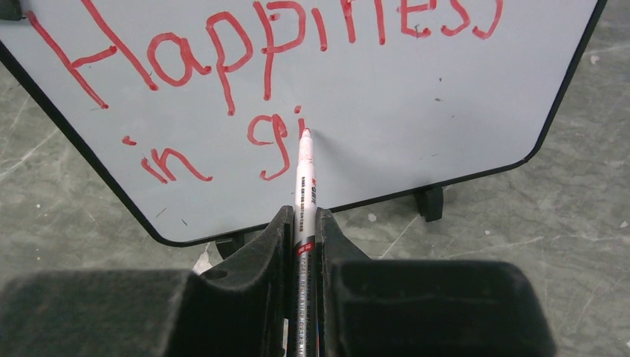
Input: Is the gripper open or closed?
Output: The gripper is closed around a marker.
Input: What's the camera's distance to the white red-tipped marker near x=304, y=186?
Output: Roughly 15.3 cm
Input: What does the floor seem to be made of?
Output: The floor looks like grey stone or stone-patterned tile.
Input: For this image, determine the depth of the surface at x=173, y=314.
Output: Roughly 3.8 cm
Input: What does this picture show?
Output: A black gripper holds a white and red marker against a whiteboard with red handwriting on it, above a grey stone-like floor.
